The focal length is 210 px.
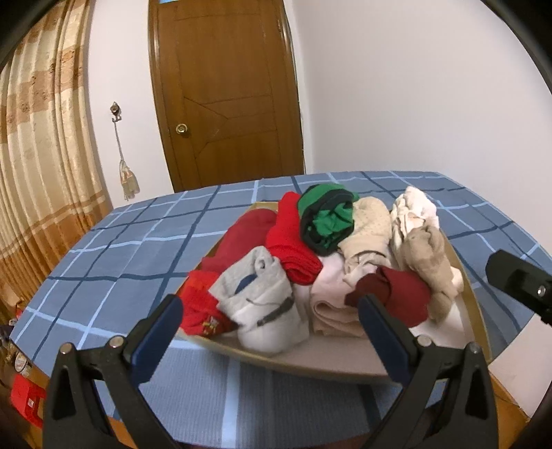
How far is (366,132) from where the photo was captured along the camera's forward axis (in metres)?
0.874

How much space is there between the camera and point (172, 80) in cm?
87.8

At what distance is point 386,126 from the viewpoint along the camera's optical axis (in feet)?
2.437

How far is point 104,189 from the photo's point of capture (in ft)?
3.250

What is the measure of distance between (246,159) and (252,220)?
1.141 m

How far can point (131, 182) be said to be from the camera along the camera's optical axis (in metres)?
1.060

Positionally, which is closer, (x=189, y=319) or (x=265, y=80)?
(x=189, y=319)

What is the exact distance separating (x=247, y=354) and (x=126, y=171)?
4.299 feet

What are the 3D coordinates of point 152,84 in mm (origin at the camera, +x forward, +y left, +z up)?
(834, 675, 877)

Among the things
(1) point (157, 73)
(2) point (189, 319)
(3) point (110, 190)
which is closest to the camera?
(2) point (189, 319)

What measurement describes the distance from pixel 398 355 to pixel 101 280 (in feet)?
1.293

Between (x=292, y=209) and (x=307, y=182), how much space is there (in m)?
0.292

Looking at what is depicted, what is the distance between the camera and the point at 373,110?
767mm

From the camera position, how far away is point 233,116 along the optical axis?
1131 millimetres

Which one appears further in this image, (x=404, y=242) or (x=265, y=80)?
(x=265, y=80)

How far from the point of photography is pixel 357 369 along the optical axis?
0.135 m

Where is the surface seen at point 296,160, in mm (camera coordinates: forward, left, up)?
(1433, -196, 544)

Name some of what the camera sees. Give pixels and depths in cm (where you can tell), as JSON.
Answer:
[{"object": "red box", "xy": [26, 401]}, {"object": "shallow wooden drawer", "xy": [297, 363]}, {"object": "brown wooden door", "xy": [228, 97], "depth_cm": 105.7}, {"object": "blue checked cover", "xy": [138, 256], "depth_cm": 31.8}, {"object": "tassel", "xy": [128, 176], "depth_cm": 103.2}]
